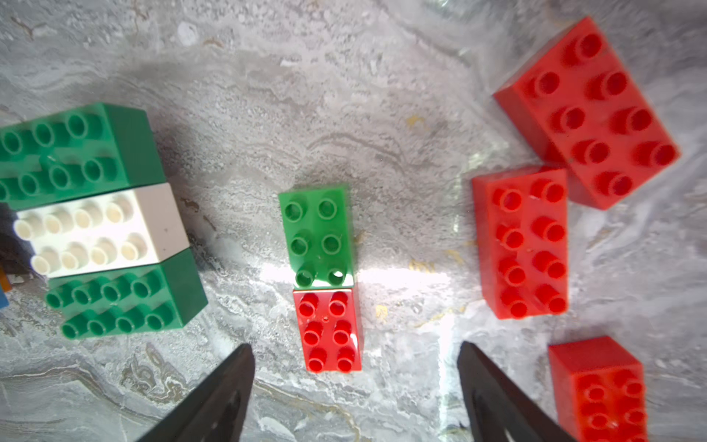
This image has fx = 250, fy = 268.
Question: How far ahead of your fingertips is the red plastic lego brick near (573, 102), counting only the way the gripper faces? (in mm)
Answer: 43

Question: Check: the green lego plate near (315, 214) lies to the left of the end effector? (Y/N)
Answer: Y

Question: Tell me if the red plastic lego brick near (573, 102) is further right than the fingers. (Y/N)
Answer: Y

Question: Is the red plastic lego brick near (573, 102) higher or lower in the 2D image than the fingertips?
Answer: higher

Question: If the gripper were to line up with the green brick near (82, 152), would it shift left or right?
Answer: left

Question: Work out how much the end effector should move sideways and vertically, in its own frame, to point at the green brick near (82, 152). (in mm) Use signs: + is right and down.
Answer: [-113, -64]

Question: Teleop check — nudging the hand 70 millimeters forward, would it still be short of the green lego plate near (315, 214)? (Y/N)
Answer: N

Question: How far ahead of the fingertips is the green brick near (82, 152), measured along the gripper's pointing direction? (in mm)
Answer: 39

